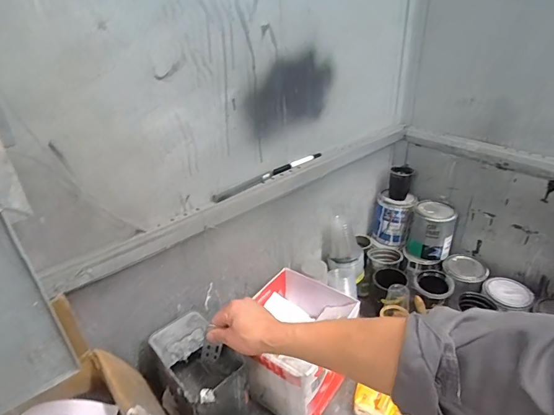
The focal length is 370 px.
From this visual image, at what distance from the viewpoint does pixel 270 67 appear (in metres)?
0.70

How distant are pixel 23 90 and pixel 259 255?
533 millimetres

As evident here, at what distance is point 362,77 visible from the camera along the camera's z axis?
3.755 ft

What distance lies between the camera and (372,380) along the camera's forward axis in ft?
1.35

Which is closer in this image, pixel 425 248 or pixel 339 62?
pixel 425 248

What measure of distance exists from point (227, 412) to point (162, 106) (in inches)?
20.30

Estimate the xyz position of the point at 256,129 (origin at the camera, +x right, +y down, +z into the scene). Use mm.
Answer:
(-40, -151, 725)

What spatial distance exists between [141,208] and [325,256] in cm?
55.0

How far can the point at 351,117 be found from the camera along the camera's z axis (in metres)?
1.38

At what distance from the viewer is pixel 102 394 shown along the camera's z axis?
1.956 ft

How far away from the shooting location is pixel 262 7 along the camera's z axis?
640 millimetres

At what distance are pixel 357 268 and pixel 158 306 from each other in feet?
1.73

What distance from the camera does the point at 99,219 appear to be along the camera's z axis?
56.5 centimetres

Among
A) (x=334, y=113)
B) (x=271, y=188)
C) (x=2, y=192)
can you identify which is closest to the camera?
(x=2, y=192)

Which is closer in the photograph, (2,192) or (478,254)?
(2,192)

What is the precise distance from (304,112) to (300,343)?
0.50 meters

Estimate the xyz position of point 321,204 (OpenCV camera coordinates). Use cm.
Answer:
(11.2, -0.9, 94.2)

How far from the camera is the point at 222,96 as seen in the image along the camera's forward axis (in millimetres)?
640

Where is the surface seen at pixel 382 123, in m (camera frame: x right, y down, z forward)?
(0.355, -0.282, 1.252)

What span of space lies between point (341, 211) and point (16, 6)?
0.78 meters

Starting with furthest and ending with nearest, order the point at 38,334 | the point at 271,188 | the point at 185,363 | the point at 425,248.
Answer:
the point at 425,248, the point at 271,188, the point at 185,363, the point at 38,334

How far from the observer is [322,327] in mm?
453

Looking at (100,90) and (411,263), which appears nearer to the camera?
(100,90)
